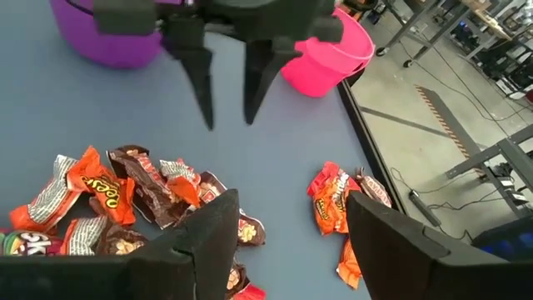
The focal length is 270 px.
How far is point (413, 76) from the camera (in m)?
3.58
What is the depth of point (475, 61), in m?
5.44
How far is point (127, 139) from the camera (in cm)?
29.3
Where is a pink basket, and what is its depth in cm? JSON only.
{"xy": [330, 61], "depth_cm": 43.5}
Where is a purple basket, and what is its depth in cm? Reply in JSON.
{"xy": [125, 52], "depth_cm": 31.8}
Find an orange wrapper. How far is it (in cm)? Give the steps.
Position in the image: (92, 179)
Endpoints: (76, 164), (132, 210)
Apparent size = sqrt((132 - 76)^2 + (210 - 164)^2) = 72 px
True size ≈ 5.9 cm
Depth = focal length * true size / apparent size = 270 * 5.9 / 72 = 22.1 cm
